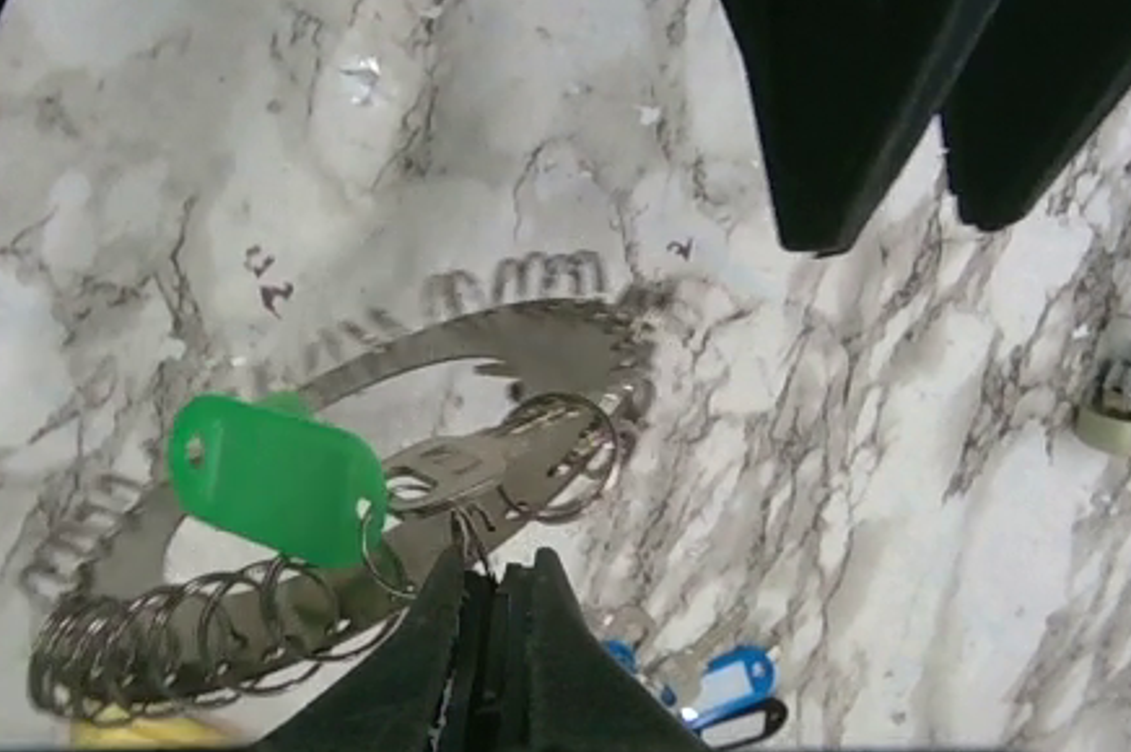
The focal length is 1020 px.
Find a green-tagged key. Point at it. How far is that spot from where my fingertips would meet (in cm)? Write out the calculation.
Where the fingertips would meet: pixel (515, 568), depth ≈ 14.9 cm
Green-tagged key: pixel (268, 473), depth ≈ 16.2 cm
Forward = object depth - fingertip depth = 16.2 - 14.9 = 1.3 cm
Right of the fingertips ≈ -4.0 cm
Down from the fingertips ≈ -1.3 cm
Distance = √(forward² + right² + down²) = √(1.3² + (-4.0)² + (-1.3)²) = 4.4 cm
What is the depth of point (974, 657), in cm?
46.1
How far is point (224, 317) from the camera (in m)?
0.302
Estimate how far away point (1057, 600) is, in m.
0.471
